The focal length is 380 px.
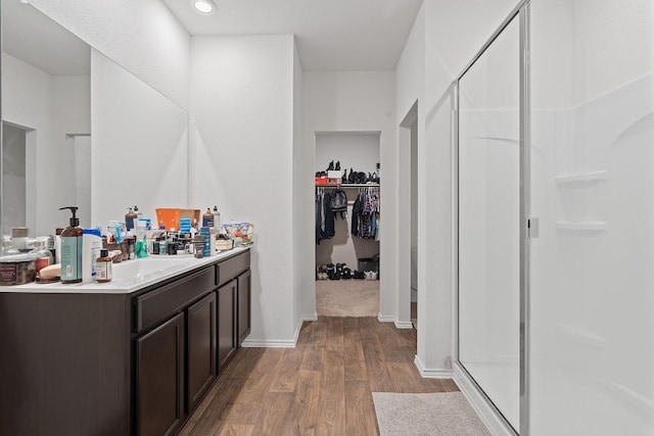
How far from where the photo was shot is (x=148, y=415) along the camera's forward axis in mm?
1533

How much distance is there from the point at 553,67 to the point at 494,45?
0.70 m

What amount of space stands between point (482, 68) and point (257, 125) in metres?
1.87

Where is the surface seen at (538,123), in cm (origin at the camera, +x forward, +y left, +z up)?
(158, -87, 39)

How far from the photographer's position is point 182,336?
74.4 inches

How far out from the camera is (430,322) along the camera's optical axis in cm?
268

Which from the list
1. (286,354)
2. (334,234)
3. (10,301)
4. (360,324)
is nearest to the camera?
(10,301)

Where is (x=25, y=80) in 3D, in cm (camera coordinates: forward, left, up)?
(164, 130, 59)

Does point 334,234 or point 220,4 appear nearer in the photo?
point 220,4

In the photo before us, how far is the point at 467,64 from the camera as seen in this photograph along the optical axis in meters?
2.41

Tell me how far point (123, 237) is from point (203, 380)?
94 centimetres

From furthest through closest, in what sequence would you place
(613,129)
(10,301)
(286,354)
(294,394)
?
(286,354) > (294,394) > (10,301) > (613,129)

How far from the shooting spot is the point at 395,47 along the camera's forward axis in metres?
3.57

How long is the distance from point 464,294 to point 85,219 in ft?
7.43

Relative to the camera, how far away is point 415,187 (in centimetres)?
491

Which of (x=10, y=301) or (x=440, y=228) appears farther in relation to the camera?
(x=440, y=228)

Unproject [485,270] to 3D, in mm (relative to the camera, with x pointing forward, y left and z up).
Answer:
(2141, -889, -292)

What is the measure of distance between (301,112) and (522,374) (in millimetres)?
3205

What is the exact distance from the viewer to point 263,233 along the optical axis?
3340 millimetres

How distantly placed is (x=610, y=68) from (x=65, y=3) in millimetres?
2291

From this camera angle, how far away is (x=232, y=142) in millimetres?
3324

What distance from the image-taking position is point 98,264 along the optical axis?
1.51 metres

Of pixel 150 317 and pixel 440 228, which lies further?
pixel 440 228
